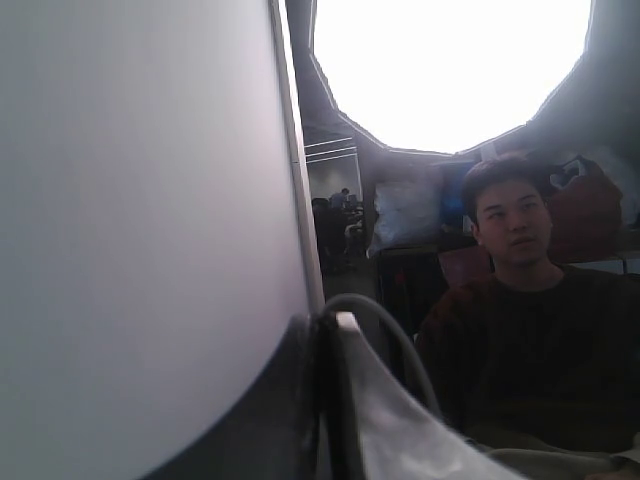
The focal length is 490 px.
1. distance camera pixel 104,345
About 27.0 in.
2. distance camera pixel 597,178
About 149.4 in.
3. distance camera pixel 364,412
About 3.0 in.
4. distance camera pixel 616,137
About 143.9 in.
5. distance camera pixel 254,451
About 2.5 in.
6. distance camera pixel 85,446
About 25.2 in.
